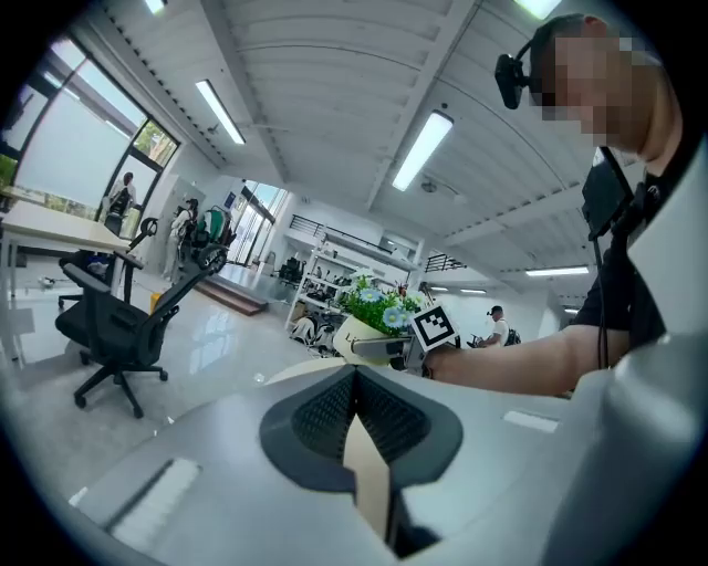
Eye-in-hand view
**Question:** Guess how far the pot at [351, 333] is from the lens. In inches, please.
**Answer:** 12.4 in

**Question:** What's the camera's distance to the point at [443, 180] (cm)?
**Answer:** 195.5 cm

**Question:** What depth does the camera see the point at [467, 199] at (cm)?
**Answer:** 174.2 cm

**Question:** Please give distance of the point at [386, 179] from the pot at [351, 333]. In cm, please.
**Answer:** 281.1 cm

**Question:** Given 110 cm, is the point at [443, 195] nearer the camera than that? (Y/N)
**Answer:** N

